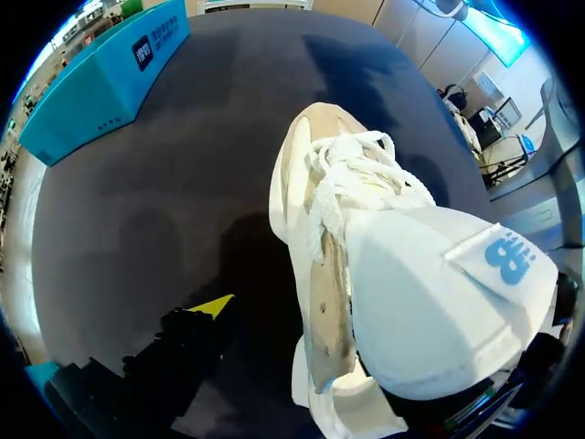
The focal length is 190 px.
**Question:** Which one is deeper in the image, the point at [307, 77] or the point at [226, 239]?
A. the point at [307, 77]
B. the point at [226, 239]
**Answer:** A

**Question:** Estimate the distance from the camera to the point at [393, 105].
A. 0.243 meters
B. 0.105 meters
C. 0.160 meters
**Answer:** A

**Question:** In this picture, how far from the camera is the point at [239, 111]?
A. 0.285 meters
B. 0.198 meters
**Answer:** B

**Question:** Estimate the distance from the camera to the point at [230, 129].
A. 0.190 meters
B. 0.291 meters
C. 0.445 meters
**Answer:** A

